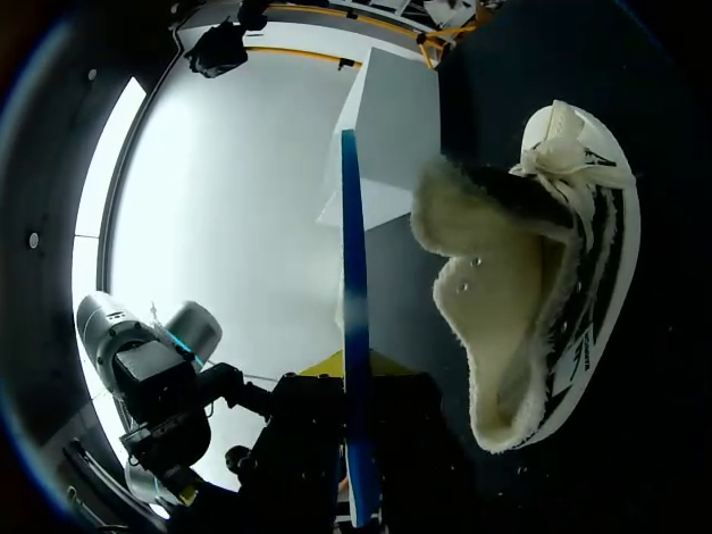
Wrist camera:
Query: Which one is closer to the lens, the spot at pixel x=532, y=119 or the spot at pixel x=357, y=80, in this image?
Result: The spot at pixel x=532, y=119
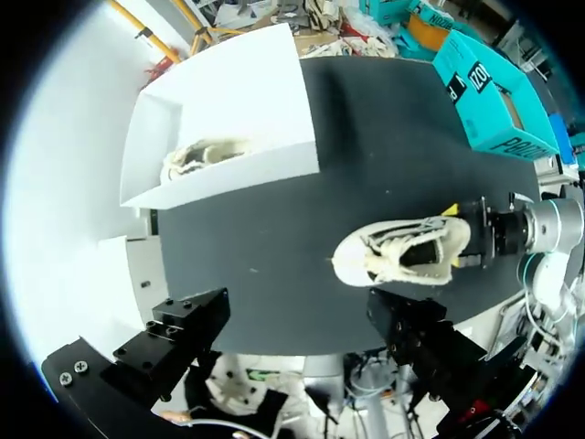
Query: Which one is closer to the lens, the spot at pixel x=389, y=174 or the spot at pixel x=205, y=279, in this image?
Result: The spot at pixel x=389, y=174
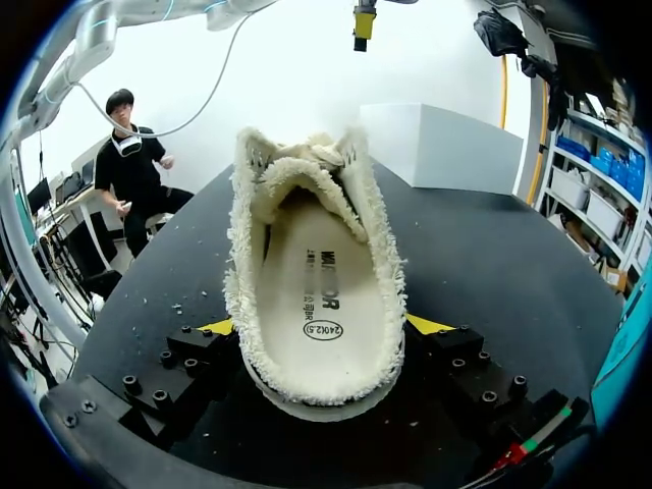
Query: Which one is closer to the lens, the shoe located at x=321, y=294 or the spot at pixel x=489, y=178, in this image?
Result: The shoe located at x=321, y=294
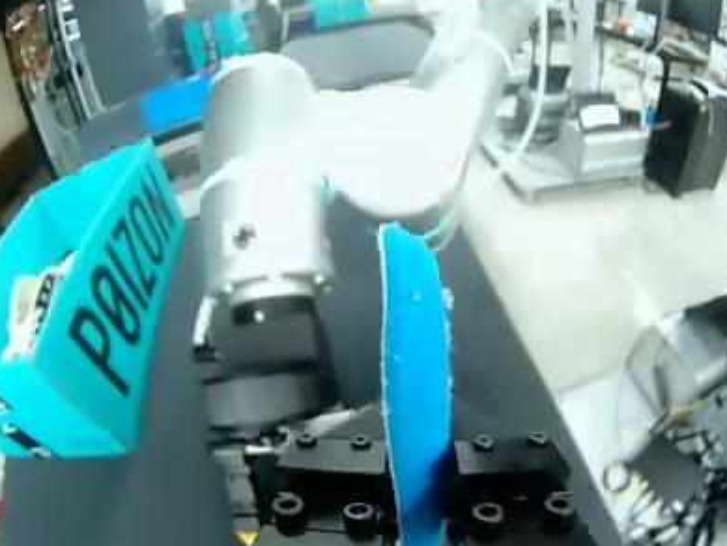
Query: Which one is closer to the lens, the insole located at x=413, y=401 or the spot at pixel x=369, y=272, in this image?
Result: The insole located at x=413, y=401
